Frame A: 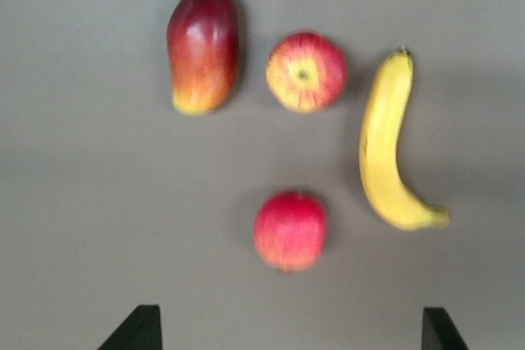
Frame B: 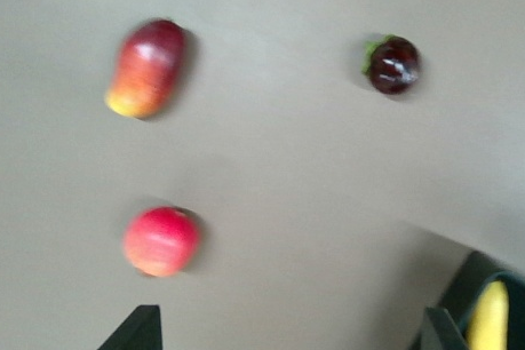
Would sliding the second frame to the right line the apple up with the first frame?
Yes.
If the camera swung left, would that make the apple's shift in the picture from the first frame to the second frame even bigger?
No.
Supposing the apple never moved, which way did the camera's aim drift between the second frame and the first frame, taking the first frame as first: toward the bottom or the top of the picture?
The top.
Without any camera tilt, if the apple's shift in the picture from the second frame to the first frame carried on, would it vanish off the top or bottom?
Top.
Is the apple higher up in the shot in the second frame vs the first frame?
No.
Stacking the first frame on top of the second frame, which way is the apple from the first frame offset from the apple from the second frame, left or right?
Right.
